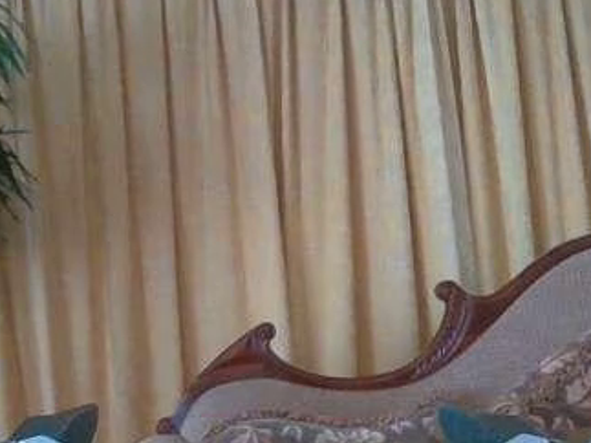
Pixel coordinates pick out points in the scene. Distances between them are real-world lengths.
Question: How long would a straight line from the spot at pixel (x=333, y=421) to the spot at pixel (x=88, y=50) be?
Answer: 1.68 meters.

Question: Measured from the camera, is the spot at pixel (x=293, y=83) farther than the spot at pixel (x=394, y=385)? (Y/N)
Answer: Y.

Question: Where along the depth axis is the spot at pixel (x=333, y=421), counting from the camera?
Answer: 1.96 meters.

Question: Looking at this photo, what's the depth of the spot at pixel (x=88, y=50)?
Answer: 2.73 meters.

